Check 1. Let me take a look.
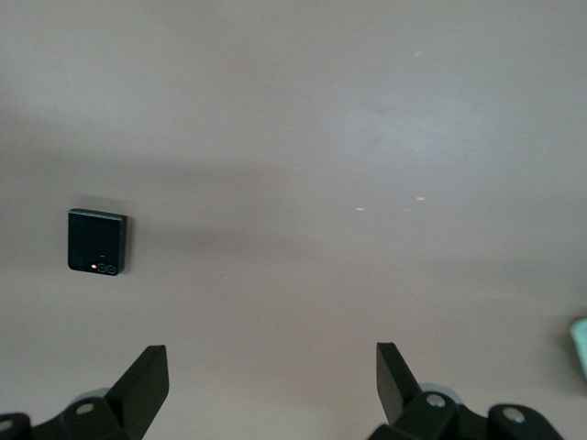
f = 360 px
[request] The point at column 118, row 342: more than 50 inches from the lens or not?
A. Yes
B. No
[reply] B
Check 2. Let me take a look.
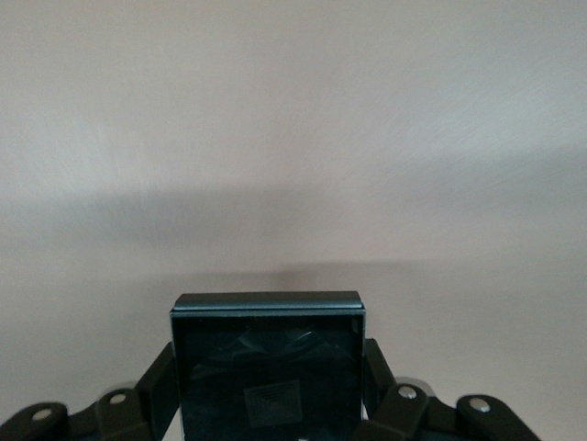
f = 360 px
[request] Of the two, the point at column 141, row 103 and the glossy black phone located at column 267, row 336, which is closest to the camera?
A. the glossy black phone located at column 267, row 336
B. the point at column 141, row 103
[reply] A
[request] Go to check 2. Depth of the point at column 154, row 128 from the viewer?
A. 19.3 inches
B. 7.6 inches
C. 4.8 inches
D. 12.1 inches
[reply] B
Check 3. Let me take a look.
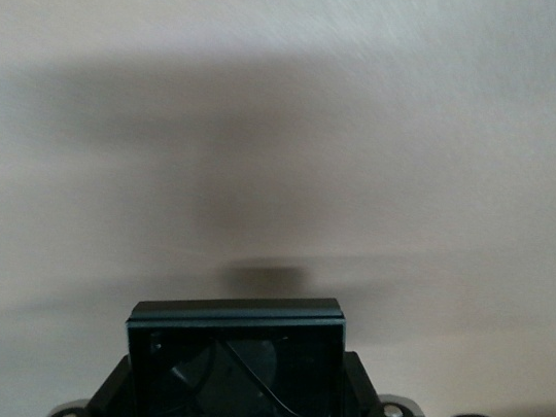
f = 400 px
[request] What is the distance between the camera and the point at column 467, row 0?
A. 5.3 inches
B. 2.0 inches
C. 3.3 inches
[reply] A
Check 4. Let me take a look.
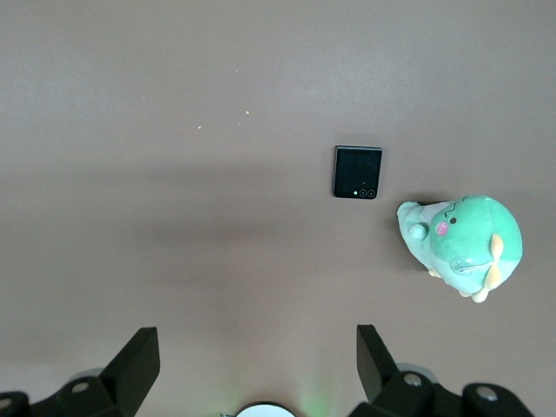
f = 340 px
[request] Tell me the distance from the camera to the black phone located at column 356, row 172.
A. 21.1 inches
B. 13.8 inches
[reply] A
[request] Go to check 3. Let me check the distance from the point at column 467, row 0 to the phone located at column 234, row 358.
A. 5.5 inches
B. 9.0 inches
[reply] A
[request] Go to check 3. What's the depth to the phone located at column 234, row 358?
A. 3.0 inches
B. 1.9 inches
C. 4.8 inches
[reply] C
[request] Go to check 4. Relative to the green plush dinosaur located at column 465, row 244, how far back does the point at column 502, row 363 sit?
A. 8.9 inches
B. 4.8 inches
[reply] A
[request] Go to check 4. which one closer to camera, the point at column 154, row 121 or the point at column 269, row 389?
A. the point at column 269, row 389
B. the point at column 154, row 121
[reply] B
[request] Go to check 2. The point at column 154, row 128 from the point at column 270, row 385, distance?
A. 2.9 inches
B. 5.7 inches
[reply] B
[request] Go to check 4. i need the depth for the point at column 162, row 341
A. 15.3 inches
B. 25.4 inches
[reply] B
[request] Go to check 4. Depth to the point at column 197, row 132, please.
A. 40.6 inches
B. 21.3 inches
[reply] B
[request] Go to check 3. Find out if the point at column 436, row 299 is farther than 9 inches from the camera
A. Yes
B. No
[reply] B
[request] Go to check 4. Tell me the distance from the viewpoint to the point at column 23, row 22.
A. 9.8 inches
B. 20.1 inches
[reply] B
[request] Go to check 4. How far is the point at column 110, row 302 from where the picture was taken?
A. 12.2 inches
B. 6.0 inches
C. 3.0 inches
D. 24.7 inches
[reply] D
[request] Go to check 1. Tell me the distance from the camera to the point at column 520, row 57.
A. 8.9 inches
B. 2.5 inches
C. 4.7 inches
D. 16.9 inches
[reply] D
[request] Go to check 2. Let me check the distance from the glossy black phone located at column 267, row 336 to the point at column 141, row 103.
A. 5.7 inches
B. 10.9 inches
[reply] A
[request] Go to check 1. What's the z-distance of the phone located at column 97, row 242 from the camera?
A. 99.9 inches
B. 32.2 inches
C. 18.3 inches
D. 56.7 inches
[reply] C
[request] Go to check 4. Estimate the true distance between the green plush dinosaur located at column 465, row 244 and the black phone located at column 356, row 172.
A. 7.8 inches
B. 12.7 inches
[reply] A
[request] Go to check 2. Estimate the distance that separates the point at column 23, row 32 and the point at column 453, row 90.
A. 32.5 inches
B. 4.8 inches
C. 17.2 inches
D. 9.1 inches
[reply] D
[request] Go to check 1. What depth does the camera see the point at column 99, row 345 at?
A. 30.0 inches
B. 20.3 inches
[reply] B
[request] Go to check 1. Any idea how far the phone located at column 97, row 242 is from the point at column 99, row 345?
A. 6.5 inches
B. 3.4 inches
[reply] A
